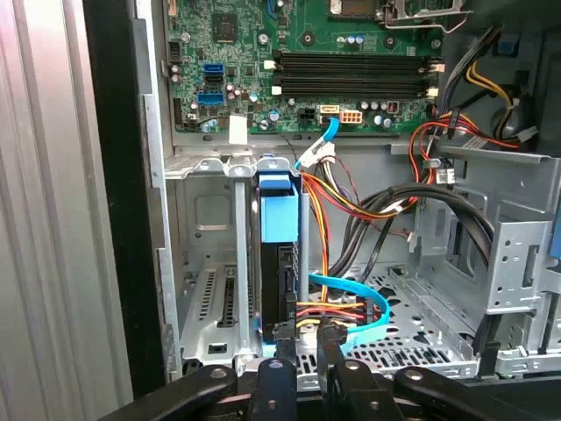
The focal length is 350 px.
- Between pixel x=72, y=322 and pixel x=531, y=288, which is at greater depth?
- Pixel x=72, y=322.
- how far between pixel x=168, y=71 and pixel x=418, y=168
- 252mm.
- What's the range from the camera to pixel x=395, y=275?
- 363mm.
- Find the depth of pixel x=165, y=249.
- 183mm.
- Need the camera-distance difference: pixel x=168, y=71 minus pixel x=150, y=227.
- 125mm.
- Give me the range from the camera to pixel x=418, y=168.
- 346mm.
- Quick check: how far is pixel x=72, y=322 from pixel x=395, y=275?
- 346mm.
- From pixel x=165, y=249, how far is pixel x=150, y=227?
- 16mm.
